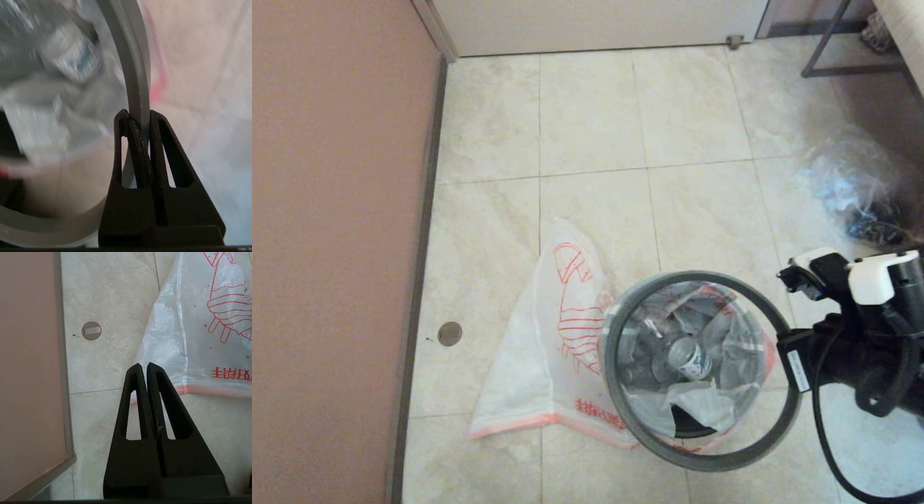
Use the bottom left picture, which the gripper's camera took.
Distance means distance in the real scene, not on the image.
(1) Kindly provide the distance between the point at (38, 284) and the point at (29, 341).
Solution: Approx. 17.2 cm.
(2) Please tell me whether the point at (174, 309) or the point at (41, 474) is farther from the camera.
Solution: The point at (174, 309).
(3) Compute the depth of the point at (29, 341) in camera coordinates.
Solution: Approx. 45.0 cm.
(4) Check which of the point at (82, 349) and the point at (38, 284) is farther from the camera.
Solution: The point at (82, 349).
(5) Can you measure the point at (41, 474) to the point at (251, 362)?
Solution: Approx. 50.3 cm.
(6) How far does the camera sit from the point at (251, 362)?
Solution: Approx. 51.4 cm.
(7) Measure the straight-line distance from the point at (87, 343) to the point at (174, 309).
Solution: Approx. 27.0 cm.
